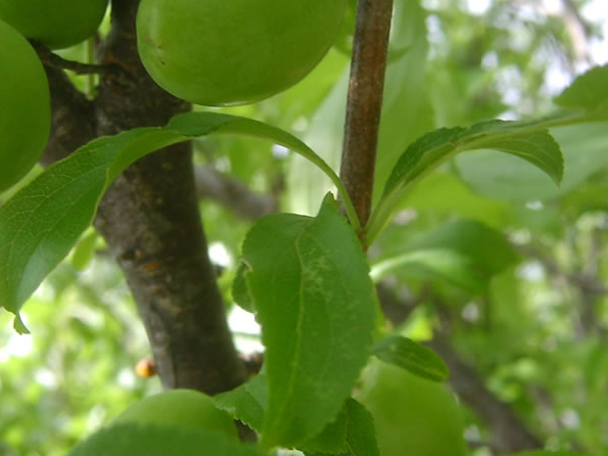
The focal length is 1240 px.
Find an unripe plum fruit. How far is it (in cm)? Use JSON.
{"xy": [243, 8], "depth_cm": 17.2}
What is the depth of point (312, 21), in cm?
17.6
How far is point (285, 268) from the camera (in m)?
0.164
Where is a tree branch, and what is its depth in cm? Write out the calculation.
Location: (470, 384)
Edges: (378, 284), (527, 448)
Size in the image = sqrt((527 - 378)^2 + (448 - 284)^2) = 222 px
Actual size ≈ 8.6 cm
Depth = focal length * actual size / size in the image = 1240 * 8.6 / 222 = 48.0 cm
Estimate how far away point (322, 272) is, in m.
0.162
